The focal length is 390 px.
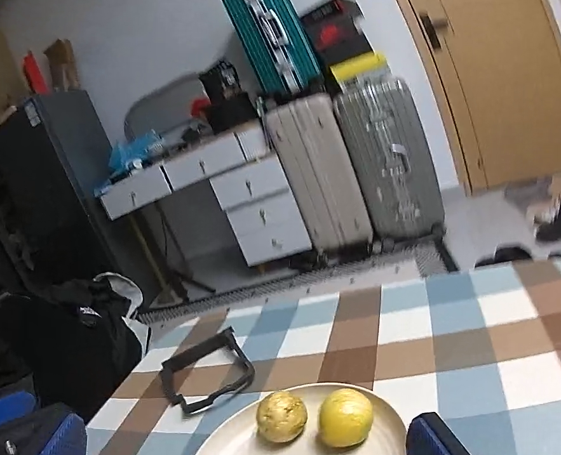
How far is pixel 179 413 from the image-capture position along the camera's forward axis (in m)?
0.430

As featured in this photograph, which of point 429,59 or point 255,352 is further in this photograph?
point 429,59

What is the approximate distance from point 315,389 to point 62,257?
226.8cm

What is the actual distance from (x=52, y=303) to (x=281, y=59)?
4.568ft

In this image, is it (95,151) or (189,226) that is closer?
(95,151)

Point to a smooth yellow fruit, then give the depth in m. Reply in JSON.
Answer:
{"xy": [346, 417], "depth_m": 0.284}

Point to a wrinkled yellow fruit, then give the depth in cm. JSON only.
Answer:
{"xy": [281, 417], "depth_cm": 31.7}

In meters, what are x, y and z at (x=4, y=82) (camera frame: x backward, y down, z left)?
(-2.169, -1.175, 1.913)

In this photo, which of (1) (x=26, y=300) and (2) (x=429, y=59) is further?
(2) (x=429, y=59)

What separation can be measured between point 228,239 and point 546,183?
6.709 feet

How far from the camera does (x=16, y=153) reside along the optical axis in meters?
1.954

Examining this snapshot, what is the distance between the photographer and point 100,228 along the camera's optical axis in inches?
81.30

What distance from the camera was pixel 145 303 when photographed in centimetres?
223.0

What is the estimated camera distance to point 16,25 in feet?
7.259

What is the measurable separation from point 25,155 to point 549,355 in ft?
8.166

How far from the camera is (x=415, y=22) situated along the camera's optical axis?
1916mm

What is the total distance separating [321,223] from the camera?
6.127 ft

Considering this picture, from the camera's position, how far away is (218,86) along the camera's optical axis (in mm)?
1779

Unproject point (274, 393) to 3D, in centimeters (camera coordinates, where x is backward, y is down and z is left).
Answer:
(-34.0, 15.4, 0.4)
